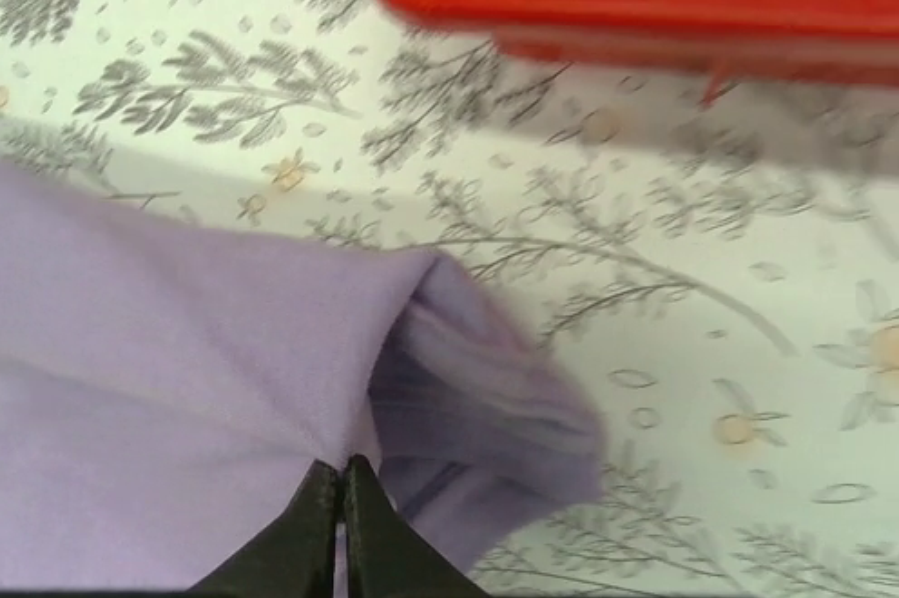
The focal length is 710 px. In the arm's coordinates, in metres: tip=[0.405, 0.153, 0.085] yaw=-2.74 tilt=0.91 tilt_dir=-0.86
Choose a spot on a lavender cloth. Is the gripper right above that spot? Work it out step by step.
Lavender cloth: pixel (40, 386)
Going straight down, the gripper lands at: (429, 440)
Offset right in the picture ≈ -0.150 m
Offset up in the picture ≈ 0.016 m
Picture right, in the arm's axes = (cos(yaw), sin(yaw)) = (cos(-2.74), sin(-2.74)) = (-0.920, -0.391)
Picture up, in the arm's axes = (-sin(yaw), cos(yaw)) = (0.391, -0.920)
Move = offset right * picture right + offset up * picture up = -0.150 * (-0.920, -0.391) + 0.016 * (0.391, -0.920) = (0.144, 0.044) m
New position = tip + move = (0.405, 0.153) + (0.144, 0.044) = (0.549, 0.197) m
Distance to move = sqrt(0.144^2 + 0.044^2) = 0.151 m
Lined up (within 0.02 m)? 0.151 >= 0.02, so no
